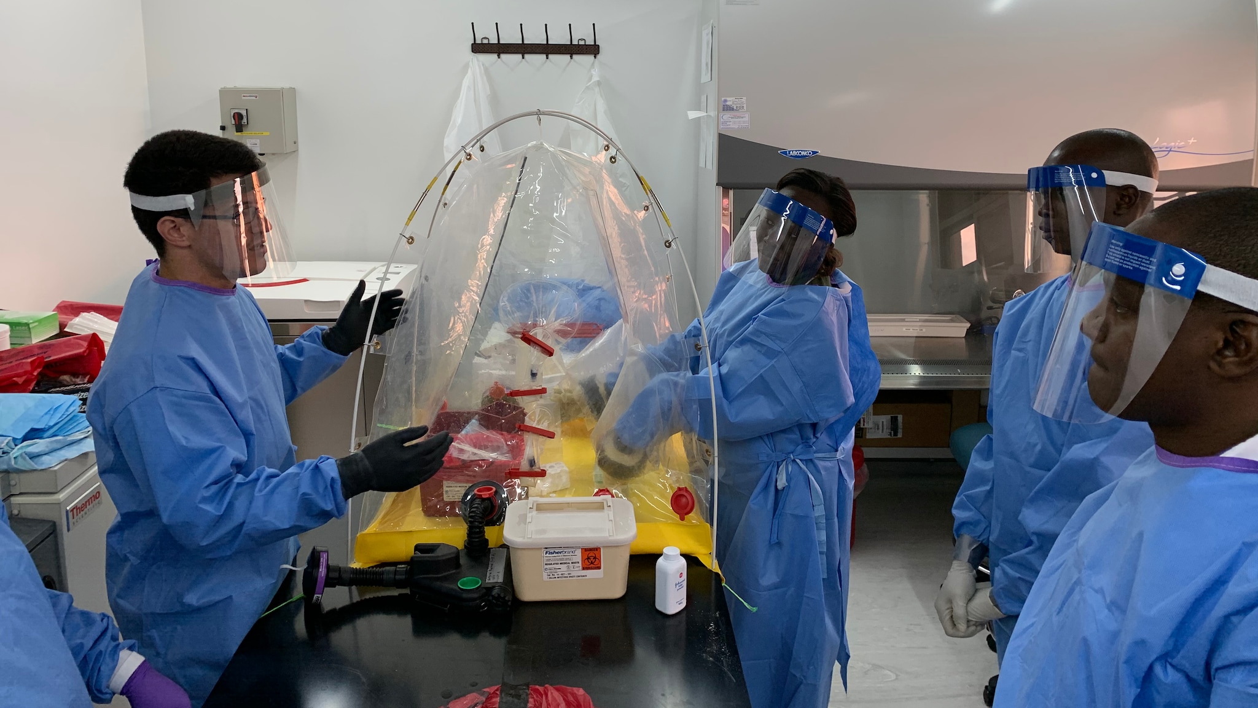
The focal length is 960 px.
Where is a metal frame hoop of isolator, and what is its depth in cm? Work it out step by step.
Location: (667, 244)
Endpoints: (433, 177), (720, 460)
Apparent size = sqrt((720 - 433)**2 + (460 - 177)**2) = 403 px
True size ~ 75.9 cm
Depth = focal length * true size / apparent size = 960 * 75.9 / 403 = 180.8 cm
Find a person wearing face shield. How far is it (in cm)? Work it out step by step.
Location: (218, 413)
Endpoints: (203, 700), (223, 141)
Apparent size = sqrt((223 - 203)**2 + (700 - 141)**2) = 559 px
True size ~ 84.7 cm
Depth = focal length * true size / apparent size = 960 * 84.7 / 559 = 145.5 cm
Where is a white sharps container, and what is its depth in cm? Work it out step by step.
Location: (570, 547)
Endpoints: (511, 550), (637, 537)
Apparent size = sqrt((637 - 511)**2 + (550 - 537)**2) = 127 px
True size ~ 19.5 cm
Depth = focal length * true size / apparent size = 960 * 19.5 / 127 = 147.4 cm
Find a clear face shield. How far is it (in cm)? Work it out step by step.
Location: (234, 227)
Endpoints: (131, 194), (295, 261)
Apparent size = sqrt((295 - 131)**2 + (261 - 194)**2) = 177 px
True size ~ 27.7 cm
Depth = focal length * true size / apparent size = 960 * 27.7 / 177 = 150.2 cm
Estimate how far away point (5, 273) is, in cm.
247.9
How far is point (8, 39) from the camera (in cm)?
248.8
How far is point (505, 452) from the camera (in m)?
1.715
